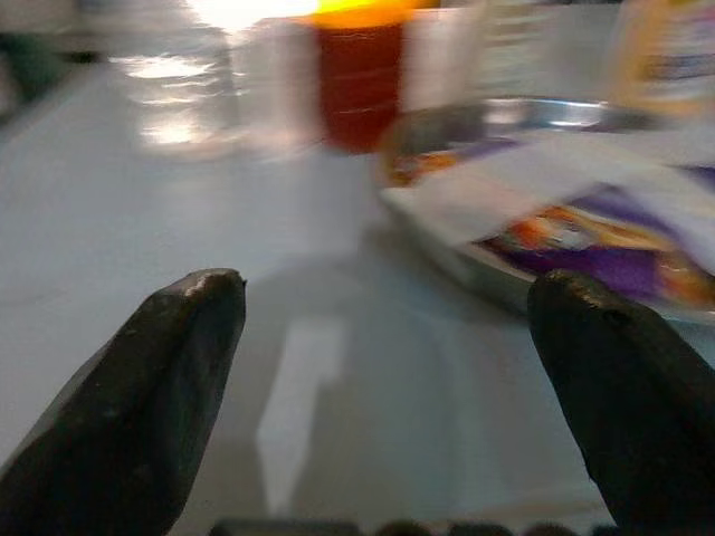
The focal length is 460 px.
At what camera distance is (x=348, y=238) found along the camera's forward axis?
24.4 cm

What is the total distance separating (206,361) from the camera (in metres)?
0.077

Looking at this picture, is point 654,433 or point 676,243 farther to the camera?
point 676,243

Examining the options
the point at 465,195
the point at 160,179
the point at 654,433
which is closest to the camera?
the point at 654,433

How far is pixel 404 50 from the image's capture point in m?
0.284

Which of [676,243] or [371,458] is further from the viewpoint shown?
[676,243]

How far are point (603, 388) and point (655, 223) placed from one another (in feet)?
0.436

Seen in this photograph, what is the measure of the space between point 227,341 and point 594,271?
0.137 m

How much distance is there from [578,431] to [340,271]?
0.146 m

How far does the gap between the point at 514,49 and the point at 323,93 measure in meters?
0.136

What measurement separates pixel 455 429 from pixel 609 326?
8.2 cm

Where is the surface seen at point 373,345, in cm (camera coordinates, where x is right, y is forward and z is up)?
(0.5, 17.4, -3.0)

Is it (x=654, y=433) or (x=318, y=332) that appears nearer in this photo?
(x=654, y=433)

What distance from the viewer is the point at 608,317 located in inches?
2.89

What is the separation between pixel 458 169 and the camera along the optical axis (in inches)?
8.59

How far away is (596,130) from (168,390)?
1.010ft

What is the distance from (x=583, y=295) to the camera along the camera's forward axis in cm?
8.1

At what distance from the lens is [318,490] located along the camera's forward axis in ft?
0.411

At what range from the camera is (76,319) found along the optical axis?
0.176 meters

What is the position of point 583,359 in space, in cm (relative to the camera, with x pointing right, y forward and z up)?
(3.9, 7.8, -1.6)

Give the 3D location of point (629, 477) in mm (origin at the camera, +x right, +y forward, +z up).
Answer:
(41, 68, -32)

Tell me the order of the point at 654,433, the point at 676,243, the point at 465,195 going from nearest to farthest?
the point at 654,433 → the point at 676,243 → the point at 465,195

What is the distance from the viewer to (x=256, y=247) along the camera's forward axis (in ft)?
0.762
